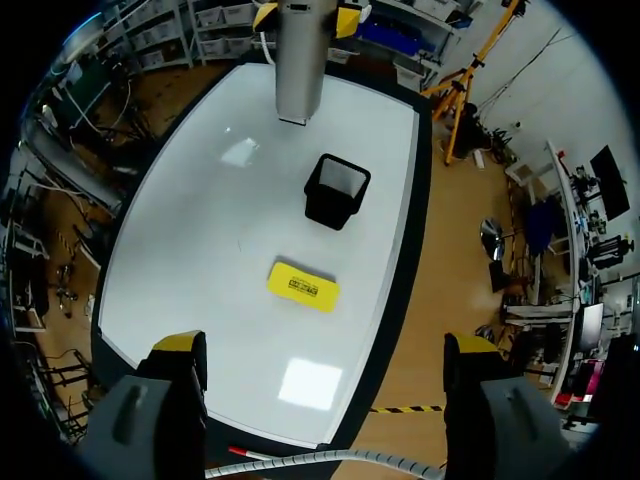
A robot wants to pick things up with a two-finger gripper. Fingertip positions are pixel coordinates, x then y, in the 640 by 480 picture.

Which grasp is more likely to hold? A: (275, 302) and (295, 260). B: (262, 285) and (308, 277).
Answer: A

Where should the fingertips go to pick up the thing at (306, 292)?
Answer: [[295, 307], [310, 269]]

